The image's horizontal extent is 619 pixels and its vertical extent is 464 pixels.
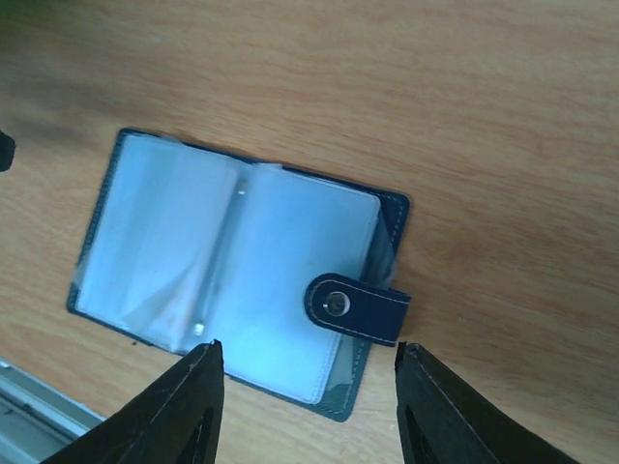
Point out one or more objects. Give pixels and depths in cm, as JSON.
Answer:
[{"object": "card holder", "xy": [243, 262], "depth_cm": 17.5}]

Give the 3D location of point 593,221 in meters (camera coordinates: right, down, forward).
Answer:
(0.114, -0.003, 0.150)

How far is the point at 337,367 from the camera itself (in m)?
0.163

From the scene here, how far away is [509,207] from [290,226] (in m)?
0.093

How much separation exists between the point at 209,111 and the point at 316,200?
78mm

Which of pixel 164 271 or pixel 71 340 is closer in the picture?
pixel 164 271

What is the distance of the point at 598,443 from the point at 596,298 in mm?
55

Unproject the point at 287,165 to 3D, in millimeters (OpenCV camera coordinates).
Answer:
(-9, -31, 184)

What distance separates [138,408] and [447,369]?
0.190 feet

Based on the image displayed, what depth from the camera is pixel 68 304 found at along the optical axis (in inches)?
7.94

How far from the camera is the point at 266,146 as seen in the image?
7.36 inches

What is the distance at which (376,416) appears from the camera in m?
0.165

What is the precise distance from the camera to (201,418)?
83 mm

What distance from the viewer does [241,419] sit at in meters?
0.179

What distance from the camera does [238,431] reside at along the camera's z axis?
7.07 inches

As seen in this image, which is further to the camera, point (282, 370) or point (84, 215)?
point (84, 215)

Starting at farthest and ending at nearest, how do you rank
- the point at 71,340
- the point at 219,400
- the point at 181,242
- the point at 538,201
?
the point at 71,340, the point at 181,242, the point at 538,201, the point at 219,400

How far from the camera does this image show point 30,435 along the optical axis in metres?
0.216
